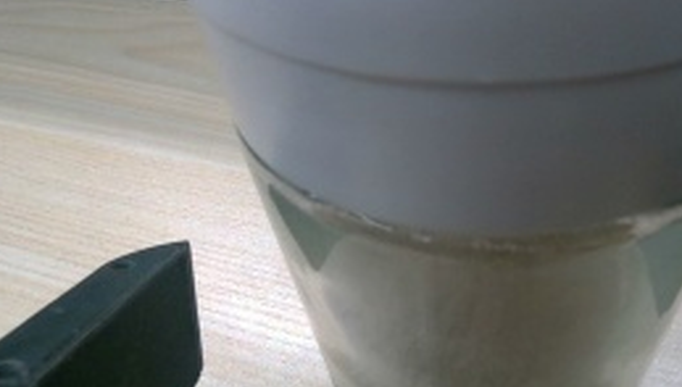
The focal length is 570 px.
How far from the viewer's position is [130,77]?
25.9 centimetres

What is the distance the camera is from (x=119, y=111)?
242mm

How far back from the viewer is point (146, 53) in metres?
0.270

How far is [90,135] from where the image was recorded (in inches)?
9.23

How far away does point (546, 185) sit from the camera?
5.7 cm

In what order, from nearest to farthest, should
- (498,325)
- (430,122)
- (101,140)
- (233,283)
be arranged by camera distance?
(430,122), (498,325), (233,283), (101,140)

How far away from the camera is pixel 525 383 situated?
0.085 m

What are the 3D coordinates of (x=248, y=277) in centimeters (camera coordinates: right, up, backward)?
(-2.7, -2.5, -17.6)

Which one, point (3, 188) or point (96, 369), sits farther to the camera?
point (3, 188)

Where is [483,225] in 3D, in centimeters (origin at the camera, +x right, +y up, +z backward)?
(1.6, -0.3, -6.2)

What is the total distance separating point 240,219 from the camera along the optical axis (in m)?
0.192

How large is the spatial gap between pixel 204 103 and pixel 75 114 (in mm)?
52

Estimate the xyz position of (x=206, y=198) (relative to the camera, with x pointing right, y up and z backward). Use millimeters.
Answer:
(-44, -2, -202)

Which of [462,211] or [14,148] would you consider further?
[14,148]

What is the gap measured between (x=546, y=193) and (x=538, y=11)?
0.021 metres

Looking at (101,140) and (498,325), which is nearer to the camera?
(498,325)

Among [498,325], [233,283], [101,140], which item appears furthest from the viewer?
[101,140]

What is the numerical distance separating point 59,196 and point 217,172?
0.055 m

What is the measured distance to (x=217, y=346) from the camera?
0.529 ft

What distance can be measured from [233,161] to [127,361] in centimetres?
14.3

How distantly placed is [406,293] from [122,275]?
0.038 metres

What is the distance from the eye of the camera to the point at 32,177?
8.71 inches

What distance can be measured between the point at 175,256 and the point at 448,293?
0.039m
